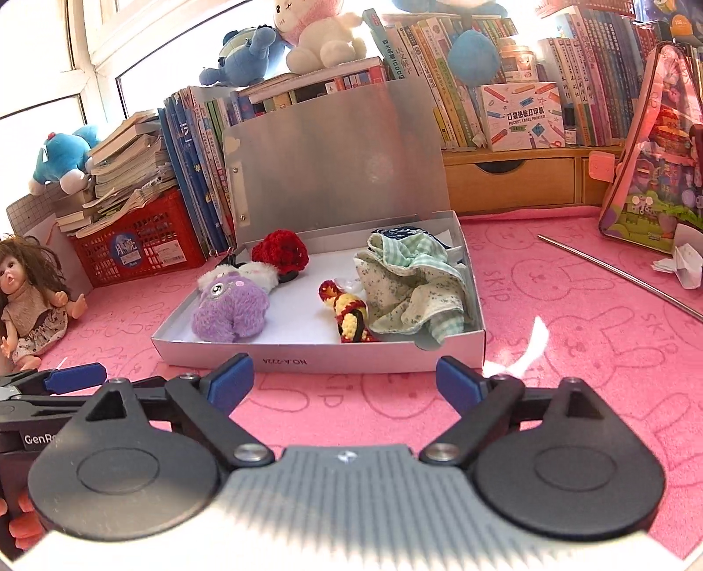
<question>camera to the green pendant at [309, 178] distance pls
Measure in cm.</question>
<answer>no green pendant in view</answer>
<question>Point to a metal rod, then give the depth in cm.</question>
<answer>[616, 271], 25 cm</answer>
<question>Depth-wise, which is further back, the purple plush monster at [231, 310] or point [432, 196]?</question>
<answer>point [432, 196]</answer>
